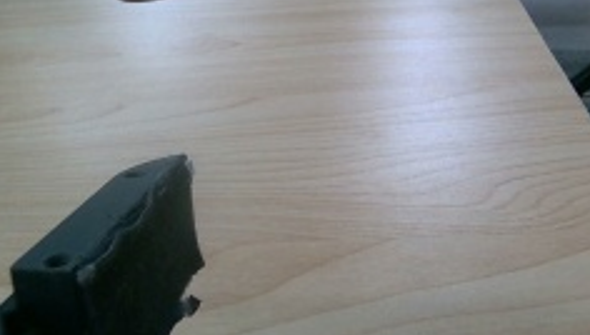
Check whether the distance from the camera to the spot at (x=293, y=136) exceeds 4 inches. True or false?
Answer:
True
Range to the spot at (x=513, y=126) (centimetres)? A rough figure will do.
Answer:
22 centimetres
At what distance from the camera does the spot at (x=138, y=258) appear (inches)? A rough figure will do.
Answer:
3 inches
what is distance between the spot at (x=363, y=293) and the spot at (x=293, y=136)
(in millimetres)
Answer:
91 millimetres
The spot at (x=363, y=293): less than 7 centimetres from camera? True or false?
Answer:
False
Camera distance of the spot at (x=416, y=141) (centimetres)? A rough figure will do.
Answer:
22 centimetres
